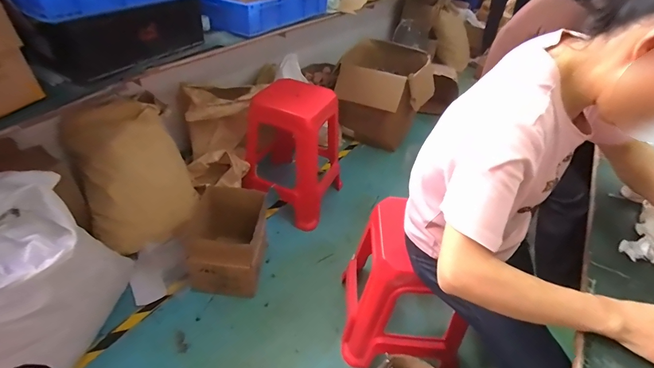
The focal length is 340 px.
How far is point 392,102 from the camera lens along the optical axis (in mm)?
1852

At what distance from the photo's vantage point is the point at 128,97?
157.3 cm

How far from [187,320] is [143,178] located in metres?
0.578

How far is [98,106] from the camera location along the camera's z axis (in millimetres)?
1320

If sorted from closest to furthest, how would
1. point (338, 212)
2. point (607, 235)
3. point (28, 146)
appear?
point (607, 235), point (28, 146), point (338, 212)

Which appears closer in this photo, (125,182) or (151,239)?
(125,182)

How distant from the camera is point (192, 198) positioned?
1.525 meters

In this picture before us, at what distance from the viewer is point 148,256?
4.485 feet

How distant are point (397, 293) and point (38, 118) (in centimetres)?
104.8

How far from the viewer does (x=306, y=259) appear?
4.802 ft

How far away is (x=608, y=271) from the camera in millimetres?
551

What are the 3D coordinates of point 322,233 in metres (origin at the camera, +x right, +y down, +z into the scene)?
(-0.022, 0.256, 1.741)

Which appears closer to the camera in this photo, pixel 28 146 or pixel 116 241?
pixel 28 146

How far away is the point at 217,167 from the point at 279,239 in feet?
1.486

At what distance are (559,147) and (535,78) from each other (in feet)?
0.419

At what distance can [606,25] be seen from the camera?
479 millimetres

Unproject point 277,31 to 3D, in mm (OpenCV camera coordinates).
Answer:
(-210, -644, 1429)

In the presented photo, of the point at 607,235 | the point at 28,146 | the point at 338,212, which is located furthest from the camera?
the point at 338,212

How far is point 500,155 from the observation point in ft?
1.572

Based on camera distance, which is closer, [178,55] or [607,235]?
[607,235]

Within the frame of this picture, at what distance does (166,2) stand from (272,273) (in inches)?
40.52

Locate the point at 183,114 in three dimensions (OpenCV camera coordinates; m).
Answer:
(-0.663, -0.320, 1.565)

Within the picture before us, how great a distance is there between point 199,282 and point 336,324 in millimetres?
544
